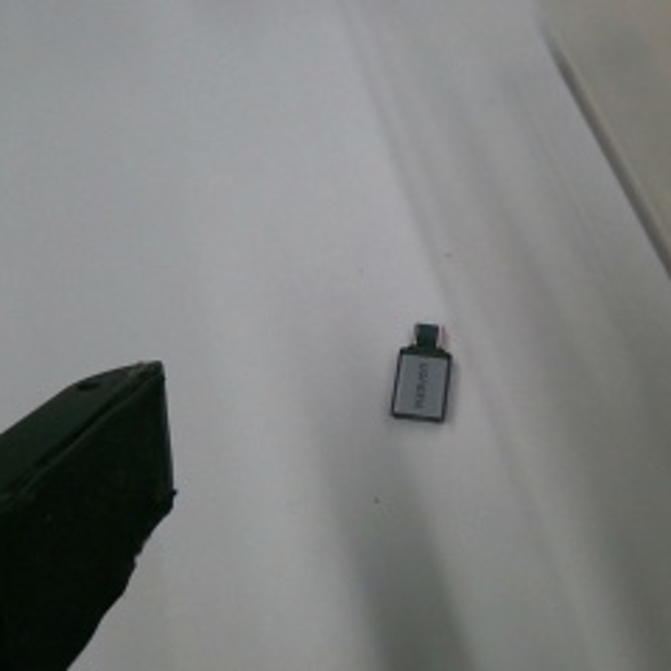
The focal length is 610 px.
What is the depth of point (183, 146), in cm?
19.5
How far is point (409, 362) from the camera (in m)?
0.16
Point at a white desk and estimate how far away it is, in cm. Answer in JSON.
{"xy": [93, 211], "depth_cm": 18.8}
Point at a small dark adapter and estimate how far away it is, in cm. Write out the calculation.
Pixel: (420, 381)
Edges: (418, 417), (426, 325)
Size in the image = √((426 − 418)² + (417 − 325)²) = 92 px
Actual size ≈ 2.6 cm
Distance = focal length × actual size / size in the image = 610 × 2.6 / 92 = 17.2 cm
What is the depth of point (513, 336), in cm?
17.2
